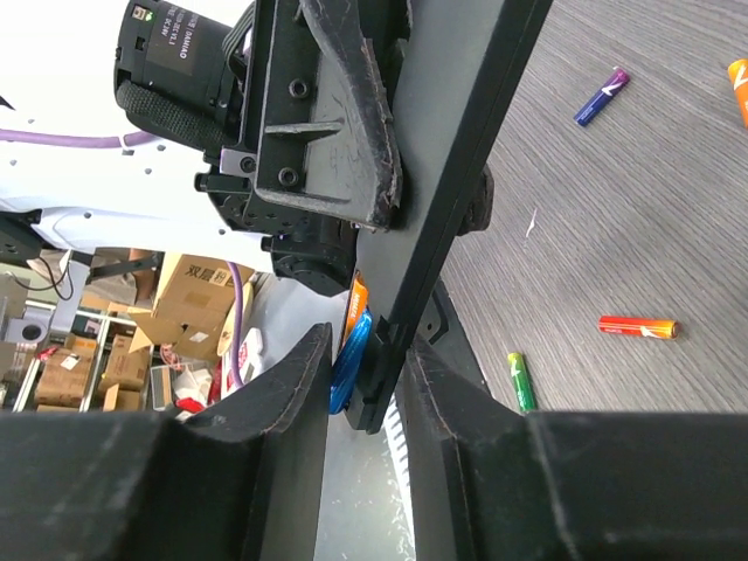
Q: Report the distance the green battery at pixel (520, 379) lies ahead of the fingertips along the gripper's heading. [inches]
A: 2.7 inches.
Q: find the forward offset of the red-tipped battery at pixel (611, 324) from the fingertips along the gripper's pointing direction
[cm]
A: 7.4 centimeters.
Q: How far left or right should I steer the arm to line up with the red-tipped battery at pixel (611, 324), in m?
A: Right by 0.144 meters.
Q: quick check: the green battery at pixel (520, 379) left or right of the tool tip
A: Right.
